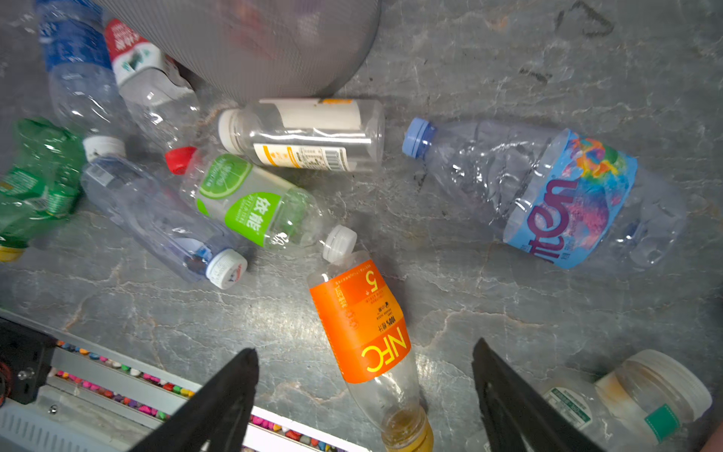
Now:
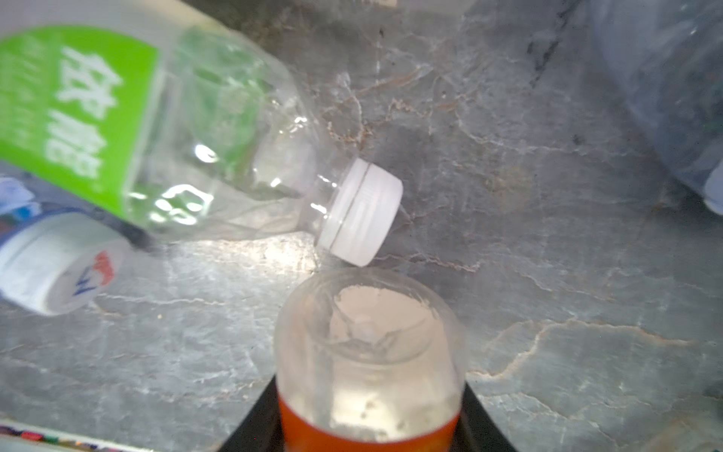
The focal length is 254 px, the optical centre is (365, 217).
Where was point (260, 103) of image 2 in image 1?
[305, 207]
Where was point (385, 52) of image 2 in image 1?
[355, 183]
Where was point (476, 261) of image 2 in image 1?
[404, 274]
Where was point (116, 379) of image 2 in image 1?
[222, 344]
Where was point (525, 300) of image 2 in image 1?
[434, 297]
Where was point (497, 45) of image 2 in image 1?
[400, 177]
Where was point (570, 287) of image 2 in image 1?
[458, 289]
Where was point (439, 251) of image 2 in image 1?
[385, 269]
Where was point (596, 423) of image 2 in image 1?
hidden
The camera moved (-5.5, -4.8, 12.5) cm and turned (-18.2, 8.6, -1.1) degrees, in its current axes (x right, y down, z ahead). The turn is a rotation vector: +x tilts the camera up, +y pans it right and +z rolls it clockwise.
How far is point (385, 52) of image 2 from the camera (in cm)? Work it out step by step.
In image 1: (355, 183)
Lens distortion: small, but non-square pixels can throw off triangulation
Depth ~ 10.5 cm
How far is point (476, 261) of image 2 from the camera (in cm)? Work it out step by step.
In image 1: (404, 274)
Lens distortion: small
Without the rotation = (404, 274) rotated by (18.2, -8.6, 1.1) degrees = (365, 192)
Parallax in x = 365 - 476 = -111 px
Pixels from centre = 365 - 365 = 0 px
Depth = (focal length * move right - pixels from centre * move ahead) / parallax = (254 * (-5.5) - 0 * 12.5) / (-111) = (-1397 - 0) / (-111) = -1397 / (-111) = 12.6 cm
